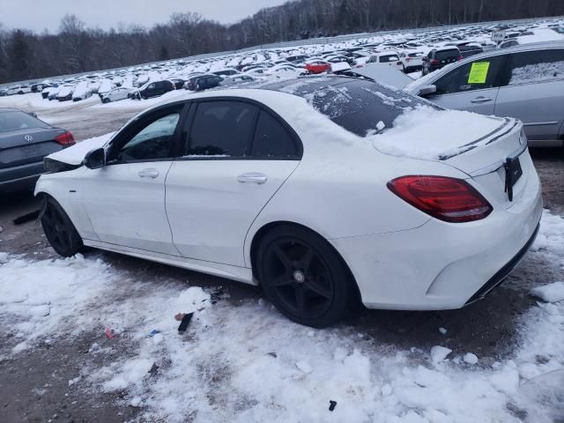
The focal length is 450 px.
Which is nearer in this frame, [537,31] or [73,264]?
[73,264]

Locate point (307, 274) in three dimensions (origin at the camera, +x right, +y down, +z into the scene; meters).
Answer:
(0.16, 0.41, 2.92)

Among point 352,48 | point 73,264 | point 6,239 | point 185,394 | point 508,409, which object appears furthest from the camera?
point 352,48

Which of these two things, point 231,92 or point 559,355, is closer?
point 559,355

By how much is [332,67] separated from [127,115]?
1248 centimetres

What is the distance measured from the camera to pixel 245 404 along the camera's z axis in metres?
2.52

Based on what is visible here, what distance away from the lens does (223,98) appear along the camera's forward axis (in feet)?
10.9

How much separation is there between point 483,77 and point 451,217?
4.67m

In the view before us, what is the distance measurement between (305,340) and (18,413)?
5.89ft

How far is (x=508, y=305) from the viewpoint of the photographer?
10.1 feet

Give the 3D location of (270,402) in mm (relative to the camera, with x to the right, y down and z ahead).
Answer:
(-61, 1063, 2502)

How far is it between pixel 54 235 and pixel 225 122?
2847 millimetres

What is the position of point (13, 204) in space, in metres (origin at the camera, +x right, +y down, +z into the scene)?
(-4.57, -0.13, 7.65)

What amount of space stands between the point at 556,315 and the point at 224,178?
2.35 meters

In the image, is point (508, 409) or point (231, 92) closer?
point (508, 409)

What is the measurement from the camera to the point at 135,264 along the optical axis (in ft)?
15.0

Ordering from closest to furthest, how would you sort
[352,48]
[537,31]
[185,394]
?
[185,394]
[537,31]
[352,48]

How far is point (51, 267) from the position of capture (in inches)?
184

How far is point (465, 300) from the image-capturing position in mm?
2473

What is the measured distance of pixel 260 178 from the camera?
9.54 feet

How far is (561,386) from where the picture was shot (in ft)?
7.63

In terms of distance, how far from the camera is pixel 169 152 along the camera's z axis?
3590 millimetres

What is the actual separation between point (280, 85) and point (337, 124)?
2.48 feet
